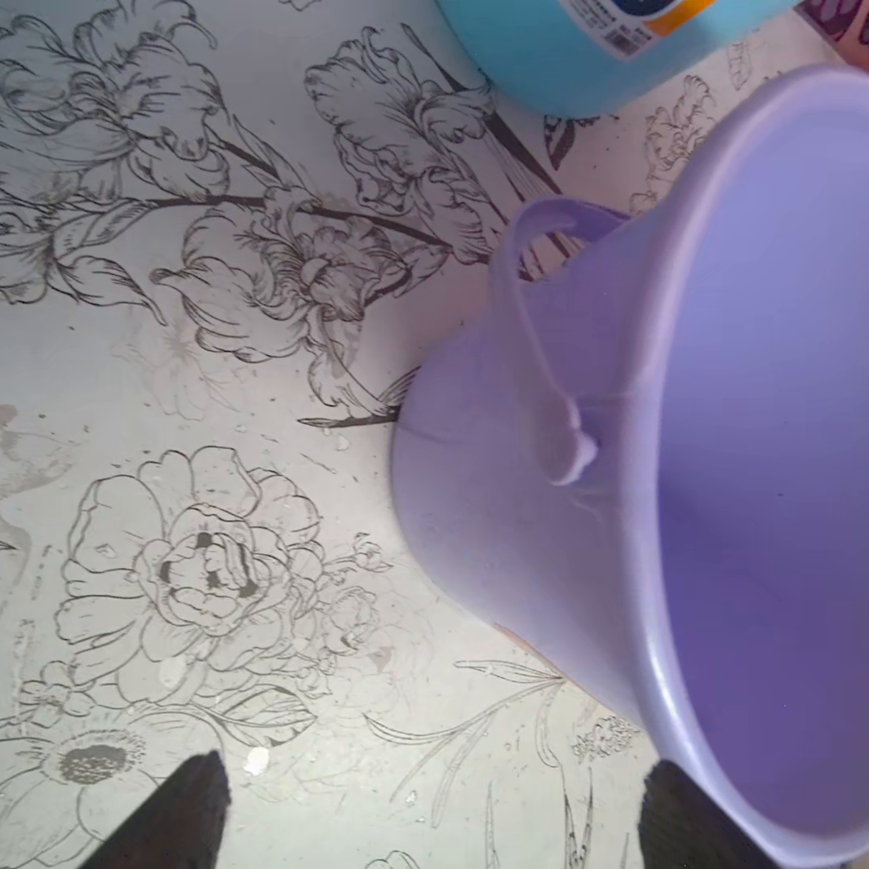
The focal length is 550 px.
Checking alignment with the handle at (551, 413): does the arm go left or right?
Right
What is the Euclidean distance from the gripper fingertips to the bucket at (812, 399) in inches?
9 inches
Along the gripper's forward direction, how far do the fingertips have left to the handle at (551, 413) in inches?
2 inches
